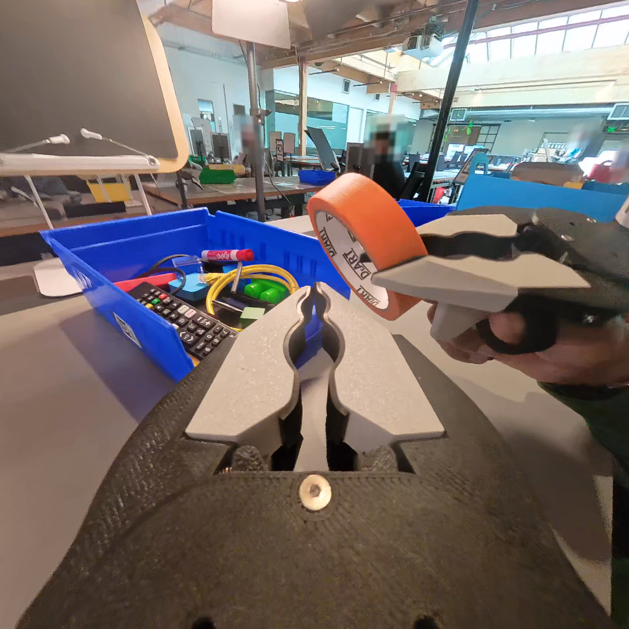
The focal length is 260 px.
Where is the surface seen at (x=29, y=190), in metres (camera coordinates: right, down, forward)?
(-1.667, -0.725, 1.543)

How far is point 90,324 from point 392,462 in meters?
0.398

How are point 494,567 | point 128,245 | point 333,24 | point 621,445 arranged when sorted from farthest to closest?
point 333,24 > point 128,245 > point 621,445 > point 494,567

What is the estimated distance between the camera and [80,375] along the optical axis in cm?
25.7

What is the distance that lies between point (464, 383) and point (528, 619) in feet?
0.884

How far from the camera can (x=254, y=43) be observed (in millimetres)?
590

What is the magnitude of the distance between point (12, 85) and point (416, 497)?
2.066 ft

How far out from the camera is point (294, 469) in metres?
0.193

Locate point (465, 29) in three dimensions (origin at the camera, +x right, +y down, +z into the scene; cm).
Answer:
(64.9, -122.5, 113.3)

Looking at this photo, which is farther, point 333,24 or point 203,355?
point 333,24

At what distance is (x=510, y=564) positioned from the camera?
42mm

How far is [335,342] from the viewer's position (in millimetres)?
100

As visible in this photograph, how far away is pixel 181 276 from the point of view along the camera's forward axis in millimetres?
387

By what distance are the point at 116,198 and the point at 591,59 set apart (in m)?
7.321

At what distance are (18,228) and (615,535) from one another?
1.852 m

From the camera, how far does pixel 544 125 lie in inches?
195.15

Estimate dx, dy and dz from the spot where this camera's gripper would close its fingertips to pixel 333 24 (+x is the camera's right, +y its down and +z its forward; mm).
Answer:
(40, -614, 421)

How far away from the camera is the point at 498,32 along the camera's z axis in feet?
15.241

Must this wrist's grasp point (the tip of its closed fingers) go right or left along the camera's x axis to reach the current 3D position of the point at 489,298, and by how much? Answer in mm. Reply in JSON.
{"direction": "right", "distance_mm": 81}

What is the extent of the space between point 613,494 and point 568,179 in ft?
3.312

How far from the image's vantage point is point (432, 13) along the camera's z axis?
449.5 cm

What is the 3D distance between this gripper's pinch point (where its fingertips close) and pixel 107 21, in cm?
59.6

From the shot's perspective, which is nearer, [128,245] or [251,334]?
[251,334]

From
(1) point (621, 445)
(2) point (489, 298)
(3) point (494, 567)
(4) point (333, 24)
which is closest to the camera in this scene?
(3) point (494, 567)

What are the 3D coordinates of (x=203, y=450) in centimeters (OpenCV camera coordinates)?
(-2.6, 3.2, 6.1)

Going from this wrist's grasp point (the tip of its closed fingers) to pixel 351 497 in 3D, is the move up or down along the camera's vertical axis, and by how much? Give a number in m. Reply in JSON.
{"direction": "down", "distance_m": 0.051}

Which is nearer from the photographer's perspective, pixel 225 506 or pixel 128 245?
pixel 225 506
